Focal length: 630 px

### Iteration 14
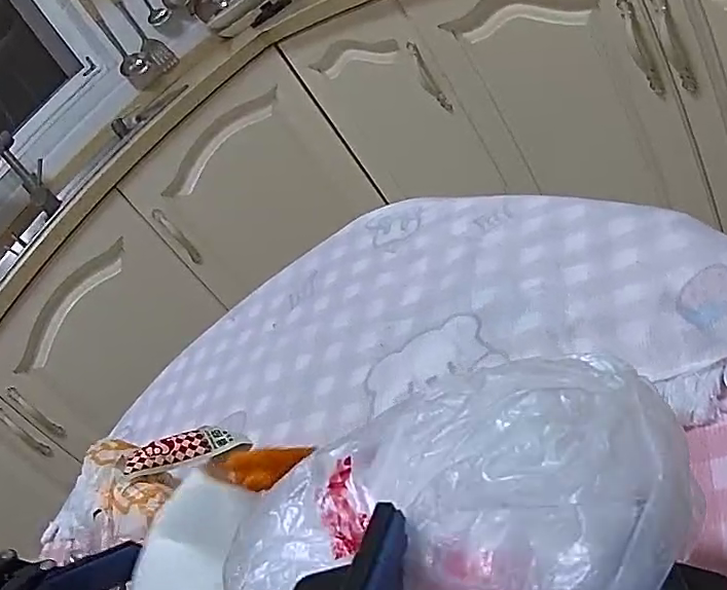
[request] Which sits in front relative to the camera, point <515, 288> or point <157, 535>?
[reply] point <157, 535>
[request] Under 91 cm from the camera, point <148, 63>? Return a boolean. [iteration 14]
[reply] False
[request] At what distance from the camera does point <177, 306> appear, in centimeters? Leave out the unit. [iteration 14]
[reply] 122.1

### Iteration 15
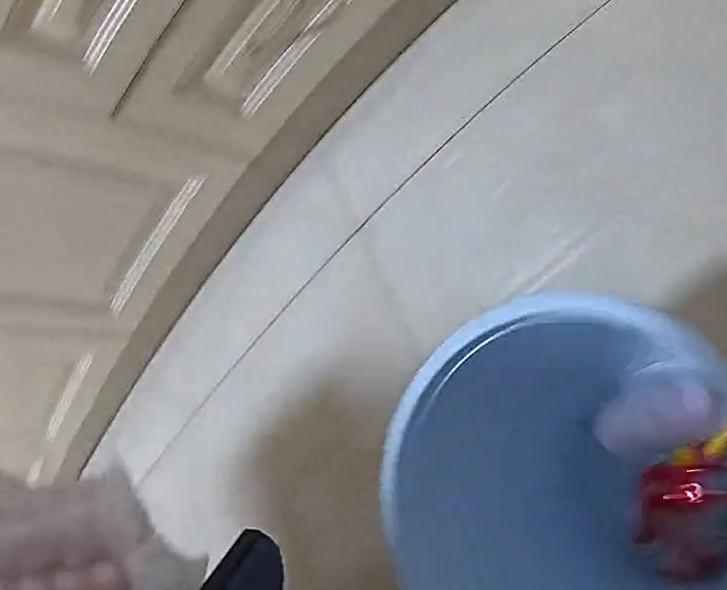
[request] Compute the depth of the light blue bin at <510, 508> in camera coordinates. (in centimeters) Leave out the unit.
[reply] 46.8

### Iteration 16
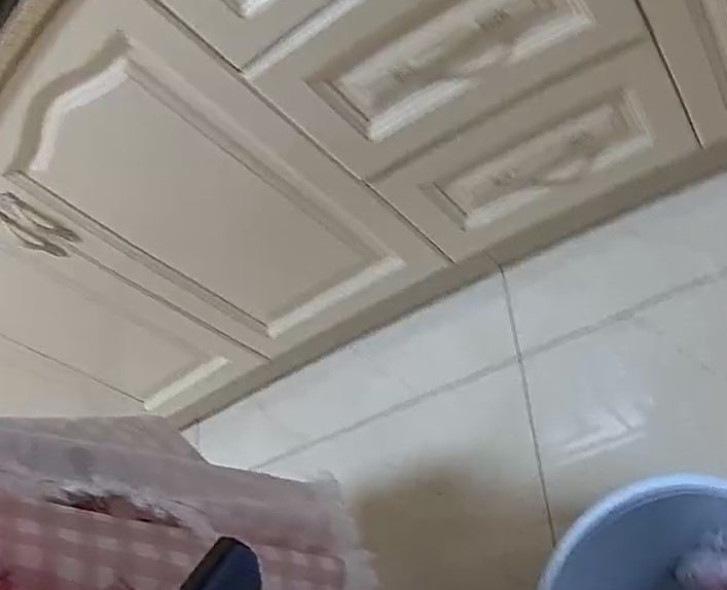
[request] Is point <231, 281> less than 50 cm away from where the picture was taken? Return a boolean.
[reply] False
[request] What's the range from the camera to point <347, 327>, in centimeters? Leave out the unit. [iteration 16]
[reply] 111.4
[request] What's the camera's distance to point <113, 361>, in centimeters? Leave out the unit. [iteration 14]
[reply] 115.7
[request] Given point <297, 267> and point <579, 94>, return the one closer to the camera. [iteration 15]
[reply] point <579, 94>
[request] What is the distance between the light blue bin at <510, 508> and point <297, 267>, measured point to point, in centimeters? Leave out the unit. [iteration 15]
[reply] 51.4
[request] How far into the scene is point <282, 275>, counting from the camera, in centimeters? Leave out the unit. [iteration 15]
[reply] 91.6
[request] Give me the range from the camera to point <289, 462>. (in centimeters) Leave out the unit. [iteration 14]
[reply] 27.3
